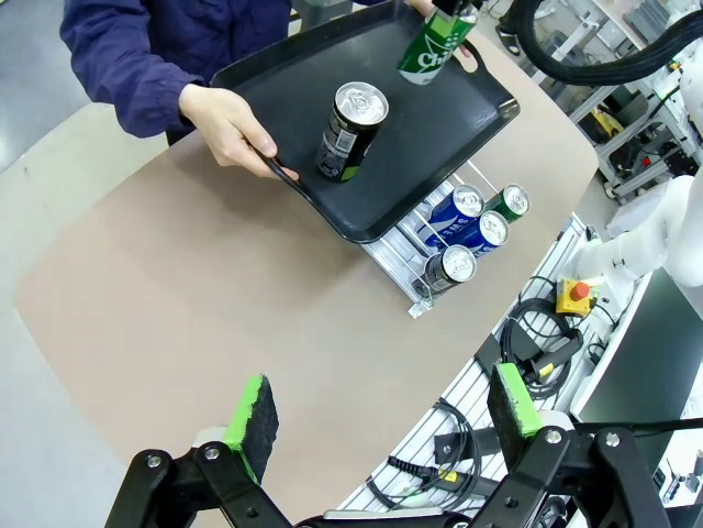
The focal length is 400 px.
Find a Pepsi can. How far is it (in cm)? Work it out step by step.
Position in the image: (484, 235)
Opposite edges: (471, 224), (491, 249)
Apparent size = √((491 − 471)² + (249 − 224)²) = 32 px
Physical size ≈ 4.5 cm
Depth = focal length × physical size / apparent size = 400 × 4.5 / 32 = 56.2 cm
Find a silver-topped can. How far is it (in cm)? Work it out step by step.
Position in the image: (450, 266)
Opposite edges: (436, 254), (450, 288)
Apparent size = √((450 − 436)² + (288 − 254)²) = 37 px
Physical size ≈ 5.0 cm
Depth = focal length × physical size / apparent size = 400 × 5.0 / 37 = 54.1 cm
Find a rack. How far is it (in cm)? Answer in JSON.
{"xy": [399, 252], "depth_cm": 63.8}
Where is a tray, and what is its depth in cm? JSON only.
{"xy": [441, 121], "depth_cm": 58.4}
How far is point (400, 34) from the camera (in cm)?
60.5
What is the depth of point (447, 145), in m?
0.579
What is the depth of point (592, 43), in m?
2.645
